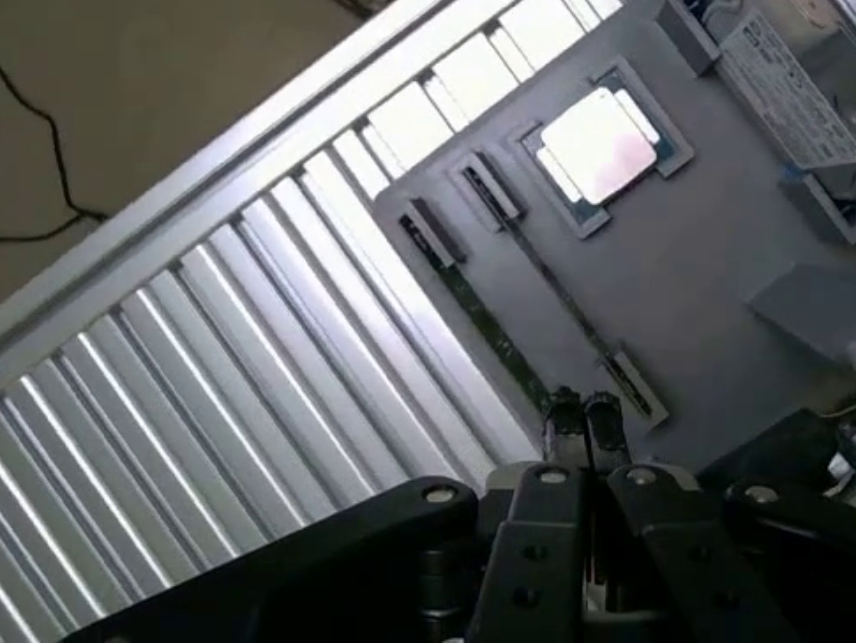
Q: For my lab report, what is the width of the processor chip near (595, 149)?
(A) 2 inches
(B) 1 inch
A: A
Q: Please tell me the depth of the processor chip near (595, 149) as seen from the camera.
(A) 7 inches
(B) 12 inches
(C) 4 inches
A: B
